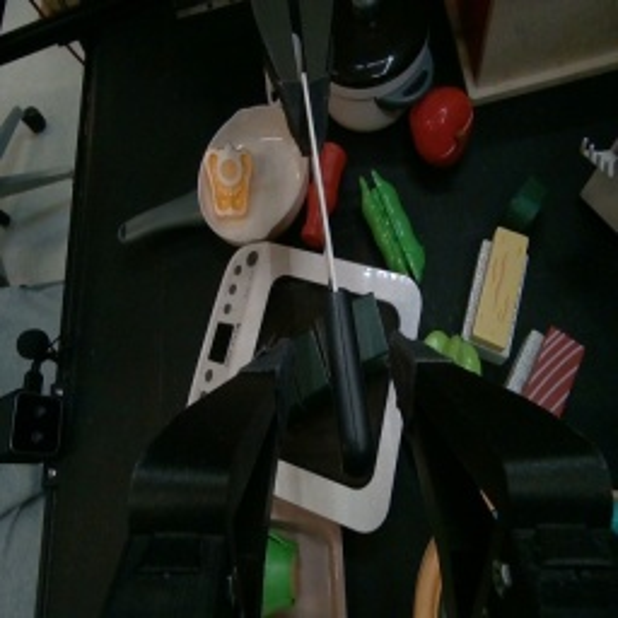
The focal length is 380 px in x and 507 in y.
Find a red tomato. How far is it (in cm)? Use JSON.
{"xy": [435, 121], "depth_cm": 34.3}
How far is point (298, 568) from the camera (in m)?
0.290
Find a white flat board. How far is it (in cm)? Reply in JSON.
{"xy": [302, 447], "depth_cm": 29.2}
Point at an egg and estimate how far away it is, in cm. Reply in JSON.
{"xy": [249, 175], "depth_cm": 39.3}
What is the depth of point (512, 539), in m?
0.070
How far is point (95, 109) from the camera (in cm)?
49.8
